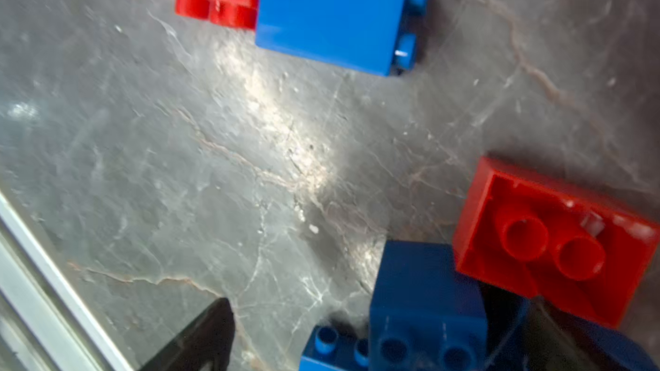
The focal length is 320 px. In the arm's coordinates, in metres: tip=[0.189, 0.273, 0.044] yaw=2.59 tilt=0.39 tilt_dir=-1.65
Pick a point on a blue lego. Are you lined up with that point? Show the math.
Blue lego: pixel (426, 328)
Spot straight below the gripper: (370, 319)
Error right in the picture ≈ 0.017 m
Error up in the picture ≈ 0.003 m
Picture right, in the arm's axes = (cos(yaw), sin(yaw)) = (cos(2.59), sin(2.59)) = (-0.852, 0.524)
Picture up, in the arm's axes = (-sin(yaw), cos(yaw)) = (-0.524, -0.852)
Move = error right × picture right + error up × picture up = 0.017 × (-0.852, 0.524) + 0.003 × (-0.524, -0.852) = (-0.016, 0.006) m
New position = tip + move = (0.189, 0.273) + (-0.016, 0.006) = (0.173, 0.279) m
Distance to move = √((-0.016)² + 0.006²) = 0.017 m
Lined up (within 0.02 m)? 0.017 < 0.02, so yes
